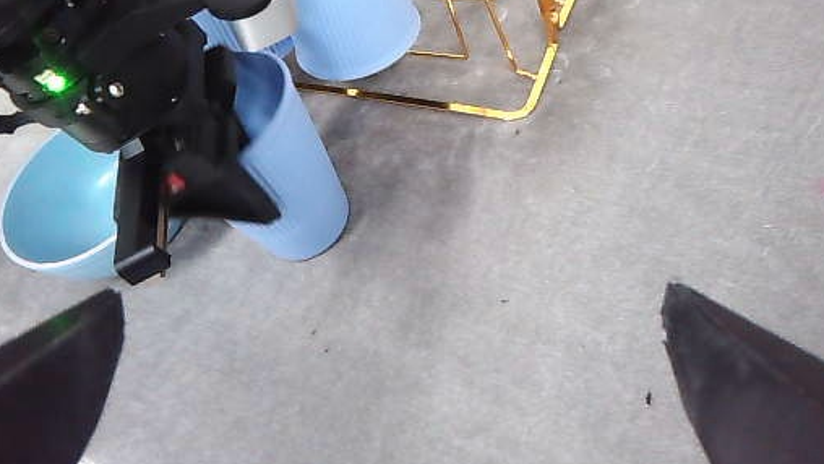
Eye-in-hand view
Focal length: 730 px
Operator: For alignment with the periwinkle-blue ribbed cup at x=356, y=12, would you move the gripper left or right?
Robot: left
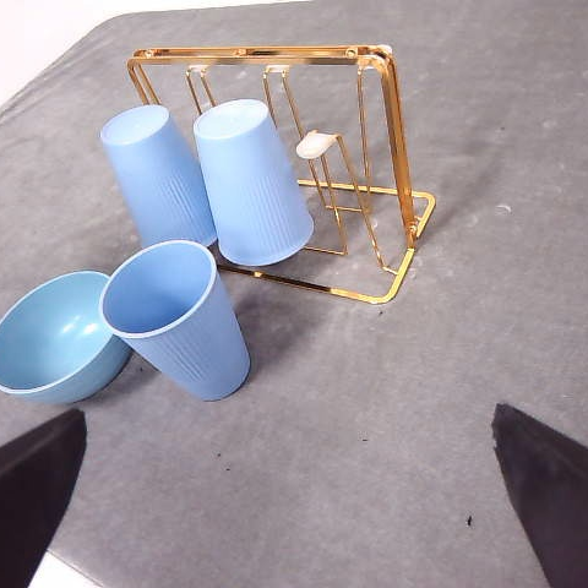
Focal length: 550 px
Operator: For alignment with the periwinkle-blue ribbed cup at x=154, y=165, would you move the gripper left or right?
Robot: left
